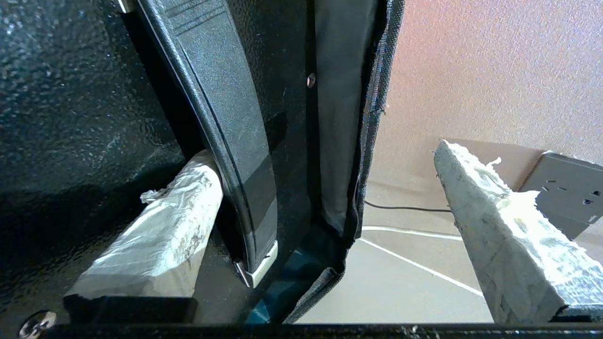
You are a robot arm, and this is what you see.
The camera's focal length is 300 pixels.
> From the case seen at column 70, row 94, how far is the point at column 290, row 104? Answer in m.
distance from the case seen at column 70, row 94 to the point at column 290, row 104 is roughly 0.119 meters
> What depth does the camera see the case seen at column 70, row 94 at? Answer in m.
The camera is separated from the case seen at column 70, row 94 by 0.091 meters.
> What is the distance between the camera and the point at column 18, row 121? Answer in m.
The z-distance from the camera to the point at column 18, row 121 is 0.082 meters.
